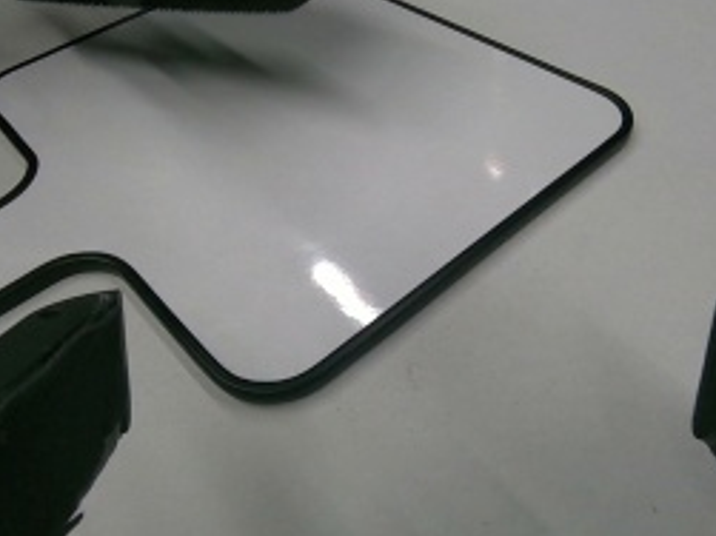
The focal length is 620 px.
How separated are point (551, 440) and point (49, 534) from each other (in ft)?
0.344

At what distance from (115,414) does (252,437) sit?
6.5 centimetres

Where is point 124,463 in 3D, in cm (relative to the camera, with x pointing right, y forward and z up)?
(-5.4, 14.2, -4.5)

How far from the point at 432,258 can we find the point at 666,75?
0.401 feet

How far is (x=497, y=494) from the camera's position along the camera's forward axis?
0.131 metres

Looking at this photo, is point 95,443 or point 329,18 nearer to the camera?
point 95,443

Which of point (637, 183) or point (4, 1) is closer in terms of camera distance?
point (637, 183)

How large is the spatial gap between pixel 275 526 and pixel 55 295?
0.095 m

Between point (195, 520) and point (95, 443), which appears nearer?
point (95, 443)

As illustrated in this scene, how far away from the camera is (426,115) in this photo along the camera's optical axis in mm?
212

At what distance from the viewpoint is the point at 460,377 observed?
15.0 cm

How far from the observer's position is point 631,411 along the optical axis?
141 millimetres

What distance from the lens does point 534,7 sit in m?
0.261

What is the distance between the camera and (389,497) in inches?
5.23

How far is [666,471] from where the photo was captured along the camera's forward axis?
5.19 inches

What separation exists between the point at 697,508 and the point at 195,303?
12.7cm

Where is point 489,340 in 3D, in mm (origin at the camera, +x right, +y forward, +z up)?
(33, 156, -18)

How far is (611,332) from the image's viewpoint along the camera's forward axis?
0.155 metres

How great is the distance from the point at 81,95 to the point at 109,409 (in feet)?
0.641

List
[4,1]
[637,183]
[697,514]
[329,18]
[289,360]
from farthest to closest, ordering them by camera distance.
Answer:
[4,1]
[329,18]
[637,183]
[289,360]
[697,514]

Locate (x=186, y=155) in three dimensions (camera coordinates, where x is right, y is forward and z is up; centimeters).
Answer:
(-5.8, 20.9, 3.8)

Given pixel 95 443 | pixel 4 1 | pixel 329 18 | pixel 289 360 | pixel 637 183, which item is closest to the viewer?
pixel 95 443

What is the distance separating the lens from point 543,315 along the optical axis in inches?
6.29
